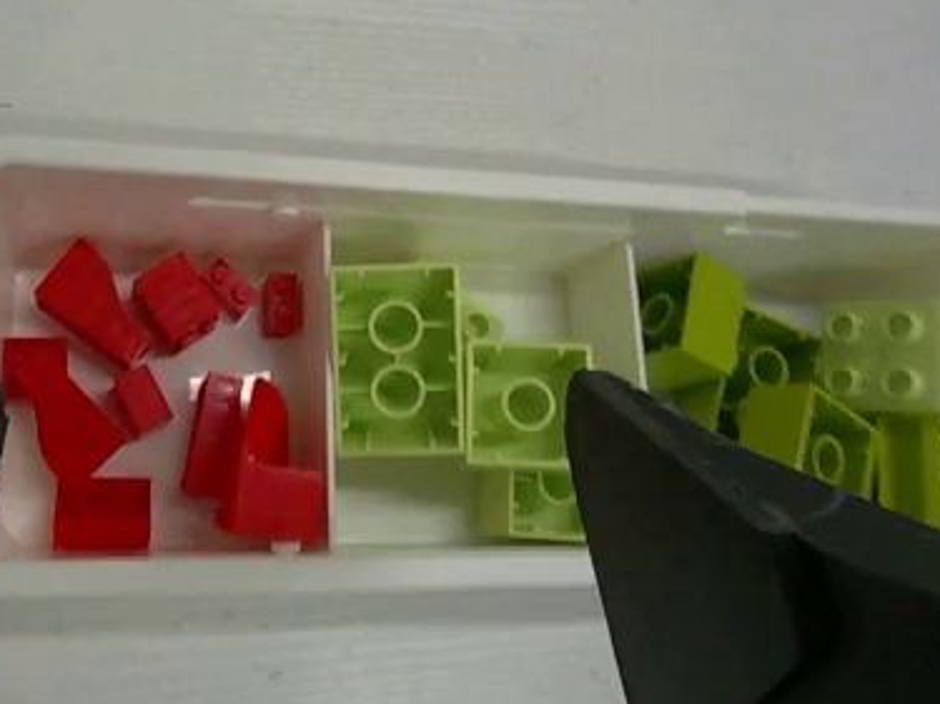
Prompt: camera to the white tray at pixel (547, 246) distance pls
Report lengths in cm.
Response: 27.5 cm.

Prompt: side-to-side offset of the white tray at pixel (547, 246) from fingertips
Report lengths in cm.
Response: Right by 6.6 cm.

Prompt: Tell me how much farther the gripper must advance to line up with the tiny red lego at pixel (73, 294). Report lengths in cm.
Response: 7.8 cm.

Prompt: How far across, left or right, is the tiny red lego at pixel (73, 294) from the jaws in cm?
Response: Left by 6.2 cm.

